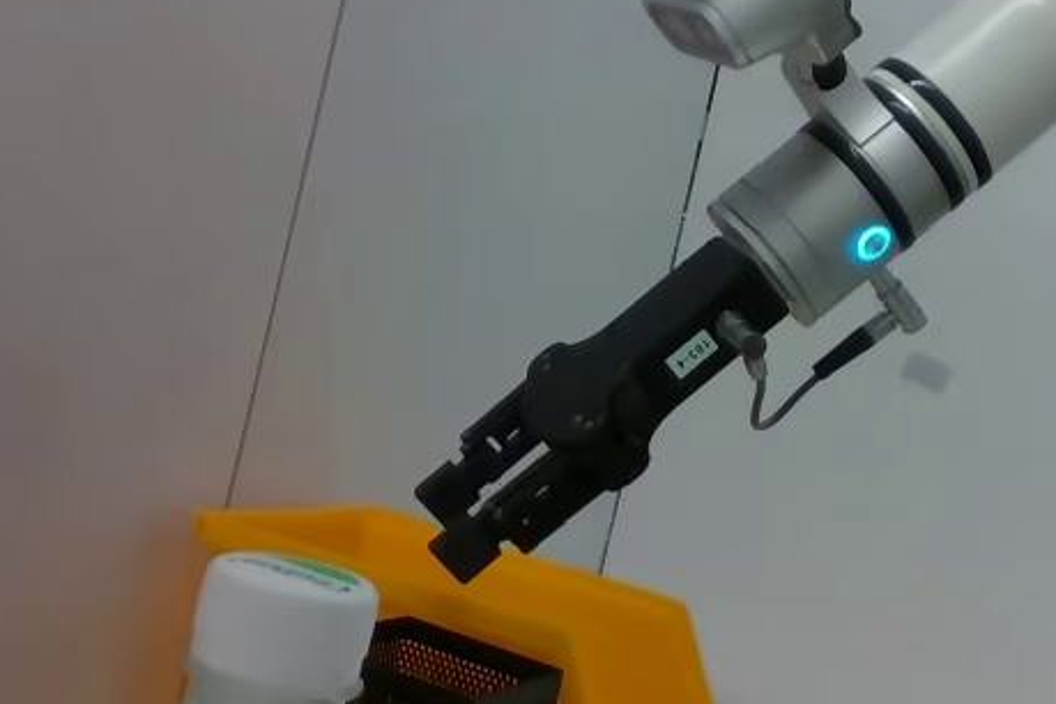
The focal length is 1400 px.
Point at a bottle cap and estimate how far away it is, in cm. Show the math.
Location: (281, 624)
Edge pixels: (198, 602), (368, 640)
Apparent size = sqrt((368 - 198)^2 + (640 - 602)^2) = 174 px
Physical size ≈ 3.1 cm
Depth = focal length * physical size / apparent size = 1400 * 3.1 / 174 = 24.9 cm
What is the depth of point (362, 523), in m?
0.728
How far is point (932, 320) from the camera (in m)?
0.959
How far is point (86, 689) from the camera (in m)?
0.615
